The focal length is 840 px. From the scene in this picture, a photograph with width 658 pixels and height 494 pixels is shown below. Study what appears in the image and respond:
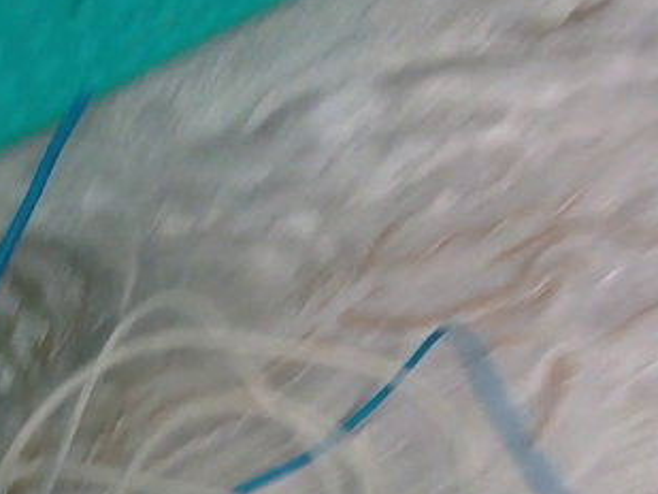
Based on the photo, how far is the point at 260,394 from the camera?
0.18 m

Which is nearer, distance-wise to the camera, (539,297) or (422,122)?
(539,297)

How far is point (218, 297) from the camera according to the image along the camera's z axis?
0.20m

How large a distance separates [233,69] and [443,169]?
65 millimetres

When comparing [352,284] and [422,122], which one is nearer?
[352,284]

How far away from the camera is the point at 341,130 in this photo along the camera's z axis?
0.22 m

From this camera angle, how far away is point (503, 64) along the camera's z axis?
23.3 cm

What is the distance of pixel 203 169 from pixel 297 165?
0.02 meters

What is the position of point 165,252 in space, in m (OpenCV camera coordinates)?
(-0.039, 0.001, 0.203)

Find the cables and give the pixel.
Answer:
(15, 237)

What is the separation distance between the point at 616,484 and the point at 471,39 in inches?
5.06

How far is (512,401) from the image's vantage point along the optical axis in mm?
184

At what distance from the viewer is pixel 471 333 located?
192 mm

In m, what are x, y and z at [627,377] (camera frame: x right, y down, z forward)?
(0.068, 0.030, 0.186)

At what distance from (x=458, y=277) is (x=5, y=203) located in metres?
0.11

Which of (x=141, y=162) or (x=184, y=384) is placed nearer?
(x=184, y=384)

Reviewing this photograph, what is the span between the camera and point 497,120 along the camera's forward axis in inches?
8.80

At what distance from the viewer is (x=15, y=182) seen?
213mm
